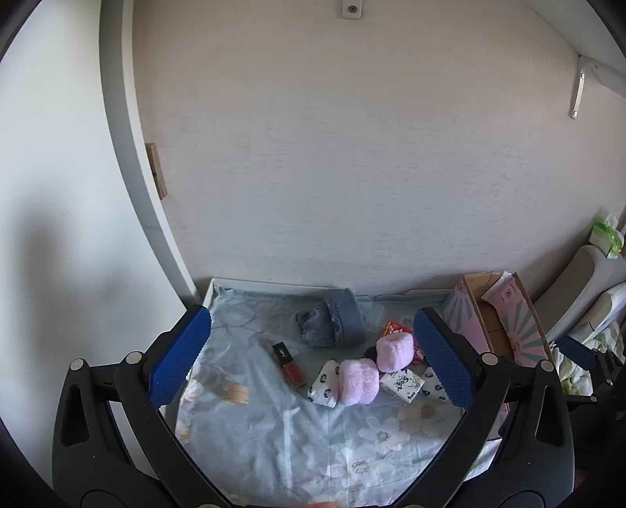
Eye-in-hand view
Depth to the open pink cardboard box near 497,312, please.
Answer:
0.423 m
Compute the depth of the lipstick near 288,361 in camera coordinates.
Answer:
0.365 m
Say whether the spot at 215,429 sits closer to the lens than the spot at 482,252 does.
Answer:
yes
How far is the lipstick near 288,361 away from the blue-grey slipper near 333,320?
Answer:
0.102 m
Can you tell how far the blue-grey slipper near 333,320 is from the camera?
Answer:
0.385 m
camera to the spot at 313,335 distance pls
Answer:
0.379 m
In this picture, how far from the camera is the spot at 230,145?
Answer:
0.273 m
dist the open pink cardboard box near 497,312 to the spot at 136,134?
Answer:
0.743 m
